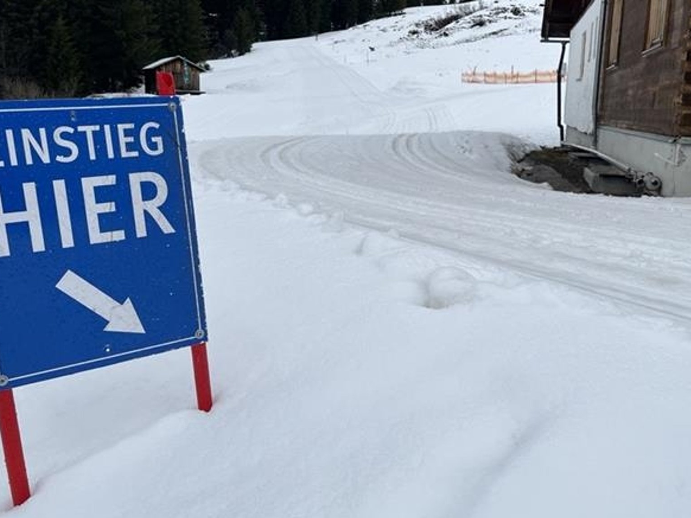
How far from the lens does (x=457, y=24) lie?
7281 cm

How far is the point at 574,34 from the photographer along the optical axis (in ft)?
65.2

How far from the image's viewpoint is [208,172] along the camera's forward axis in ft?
36.9

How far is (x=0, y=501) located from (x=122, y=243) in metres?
1.02

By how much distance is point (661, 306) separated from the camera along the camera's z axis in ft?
11.3

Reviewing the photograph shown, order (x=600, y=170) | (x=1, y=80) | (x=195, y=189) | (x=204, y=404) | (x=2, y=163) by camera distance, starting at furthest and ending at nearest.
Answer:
(x=1, y=80) → (x=600, y=170) → (x=195, y=189) → (x=204, y=404) → (x=2, y=163)

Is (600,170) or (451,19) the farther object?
(451,19)

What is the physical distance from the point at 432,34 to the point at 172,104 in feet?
245

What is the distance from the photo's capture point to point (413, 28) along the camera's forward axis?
76.8 meters

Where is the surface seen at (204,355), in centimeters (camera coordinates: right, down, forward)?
(-59, 40, 282)

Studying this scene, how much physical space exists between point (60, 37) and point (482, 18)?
46.3 m

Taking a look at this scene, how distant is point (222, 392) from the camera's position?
3026 mm

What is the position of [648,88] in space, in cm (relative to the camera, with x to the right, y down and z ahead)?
(479, -269, 1014)

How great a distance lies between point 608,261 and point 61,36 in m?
44.9

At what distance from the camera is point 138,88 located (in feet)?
161

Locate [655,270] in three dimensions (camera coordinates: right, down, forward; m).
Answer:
(2.08, 0.08, 4.30)

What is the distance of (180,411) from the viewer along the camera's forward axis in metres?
2.84

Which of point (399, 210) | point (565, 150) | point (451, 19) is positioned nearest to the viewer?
point (399, 210)

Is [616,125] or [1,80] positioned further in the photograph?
[1,80]

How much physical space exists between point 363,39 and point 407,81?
127 ft

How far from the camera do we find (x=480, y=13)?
74.7m

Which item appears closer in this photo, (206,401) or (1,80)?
(206,401)

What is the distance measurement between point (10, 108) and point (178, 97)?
577mm
